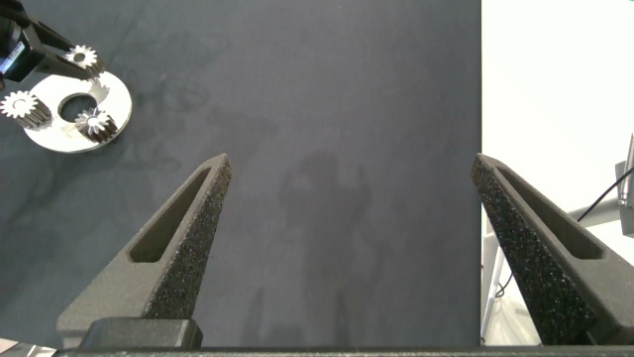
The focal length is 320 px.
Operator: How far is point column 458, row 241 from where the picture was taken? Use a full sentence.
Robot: From the lens, point column 458, row 241 is about 473 mm away.
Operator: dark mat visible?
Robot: yep
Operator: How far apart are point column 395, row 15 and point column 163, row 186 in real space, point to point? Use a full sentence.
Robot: In the real scene, point column 395, row 15 and point column 163, row 186 are separated by 521 mm, point to point.
